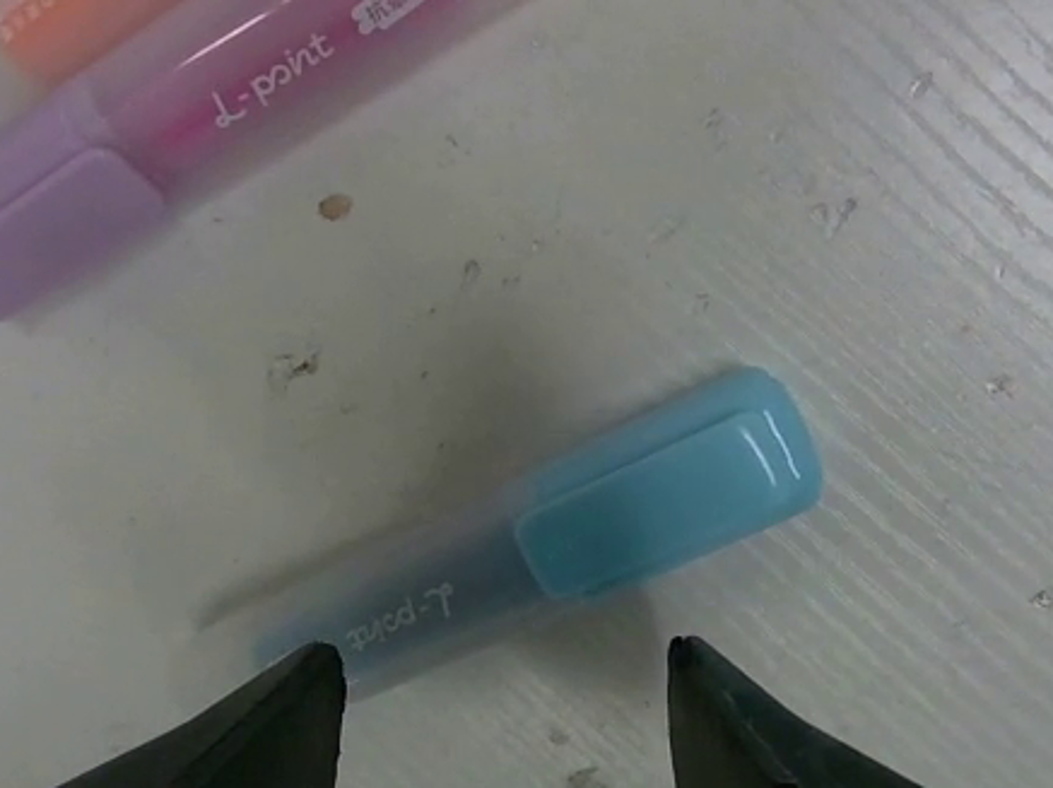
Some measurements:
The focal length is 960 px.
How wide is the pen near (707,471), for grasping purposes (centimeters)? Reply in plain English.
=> A grasp on the pen near (707,471) requires a jaw opening of about 2 cm.
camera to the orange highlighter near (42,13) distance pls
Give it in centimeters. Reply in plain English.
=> The orange highlighter near (42,13) has a depth from the camera of 14 cm.
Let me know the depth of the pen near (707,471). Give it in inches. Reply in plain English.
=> The pen near (707,471) has a depth from the camera of 5 in.
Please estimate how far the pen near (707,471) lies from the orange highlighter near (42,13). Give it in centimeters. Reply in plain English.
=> The orange highlighter near (42,13) lies at a distance from the pen near (707,471) of about 12 cm.
